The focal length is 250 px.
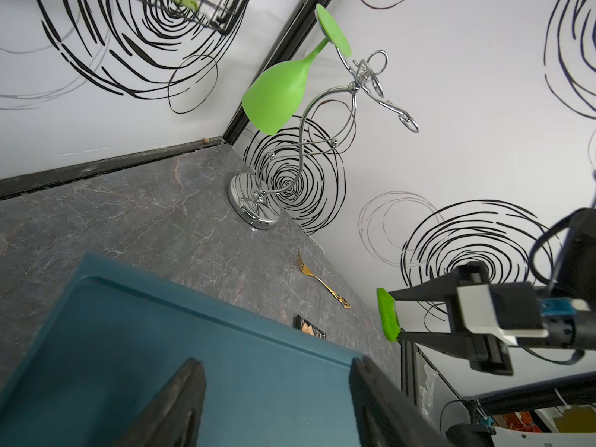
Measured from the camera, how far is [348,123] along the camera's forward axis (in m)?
0.623

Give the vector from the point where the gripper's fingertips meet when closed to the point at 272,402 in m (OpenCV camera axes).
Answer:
(-0.006, 0.036, 0.034)

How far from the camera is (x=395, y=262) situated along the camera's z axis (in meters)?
0.705

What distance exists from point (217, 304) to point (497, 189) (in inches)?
25.44

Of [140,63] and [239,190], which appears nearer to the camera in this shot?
[140,63]

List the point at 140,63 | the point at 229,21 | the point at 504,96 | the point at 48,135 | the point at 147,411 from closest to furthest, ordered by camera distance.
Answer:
the point at 147,411 → the point at 48,135 → the point at 140,63 → the point at 229,21 → the point at 504,96

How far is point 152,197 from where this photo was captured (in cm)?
40.5

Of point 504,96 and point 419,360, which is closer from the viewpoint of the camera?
point 504,96

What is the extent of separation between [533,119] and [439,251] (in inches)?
11.95

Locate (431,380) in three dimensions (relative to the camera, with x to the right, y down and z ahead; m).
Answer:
(0.361, 0.403, 0.712)

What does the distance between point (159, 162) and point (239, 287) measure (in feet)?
0.888

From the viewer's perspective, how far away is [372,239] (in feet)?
2.309

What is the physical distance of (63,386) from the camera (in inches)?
3.30

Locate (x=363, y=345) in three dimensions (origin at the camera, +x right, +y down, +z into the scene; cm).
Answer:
(14.8, 26.7, 59.4)

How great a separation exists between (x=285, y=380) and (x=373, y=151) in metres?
0.575

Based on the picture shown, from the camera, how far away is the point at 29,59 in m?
0.236

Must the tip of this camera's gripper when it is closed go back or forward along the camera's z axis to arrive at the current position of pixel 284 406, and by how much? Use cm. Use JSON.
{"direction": "forward", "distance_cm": 3.8}

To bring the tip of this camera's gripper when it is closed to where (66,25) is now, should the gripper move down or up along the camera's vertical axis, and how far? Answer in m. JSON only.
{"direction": "up", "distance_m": 0.246}

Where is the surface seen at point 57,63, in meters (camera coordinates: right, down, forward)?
(-0.269, -0.168, 0.258)

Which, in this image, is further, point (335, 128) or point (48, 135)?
point (335, 128)

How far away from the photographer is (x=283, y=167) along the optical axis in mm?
717

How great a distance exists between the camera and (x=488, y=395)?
30.19 inches

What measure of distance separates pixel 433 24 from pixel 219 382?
652mm

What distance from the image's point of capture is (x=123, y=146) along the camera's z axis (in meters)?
0.420

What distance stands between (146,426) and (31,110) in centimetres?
38.5

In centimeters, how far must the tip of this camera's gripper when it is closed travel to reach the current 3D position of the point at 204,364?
4.1

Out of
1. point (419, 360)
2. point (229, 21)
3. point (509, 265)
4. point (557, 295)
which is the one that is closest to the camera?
point (557, 295)
